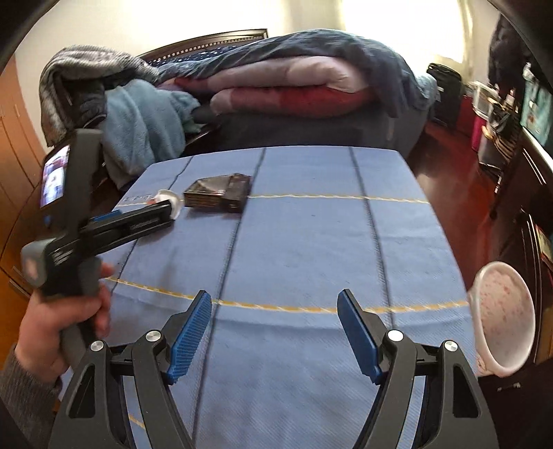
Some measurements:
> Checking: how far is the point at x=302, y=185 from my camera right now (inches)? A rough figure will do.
about 12 inches
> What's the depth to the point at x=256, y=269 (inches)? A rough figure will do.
about 9 inches
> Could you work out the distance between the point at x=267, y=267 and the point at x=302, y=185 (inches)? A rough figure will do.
about 6 inches
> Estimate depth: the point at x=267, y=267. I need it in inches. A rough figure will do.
about 9 inches
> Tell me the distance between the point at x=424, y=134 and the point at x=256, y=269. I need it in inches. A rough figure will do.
about 83 inches
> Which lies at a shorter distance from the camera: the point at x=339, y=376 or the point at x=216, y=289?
the point at x=339, y=376
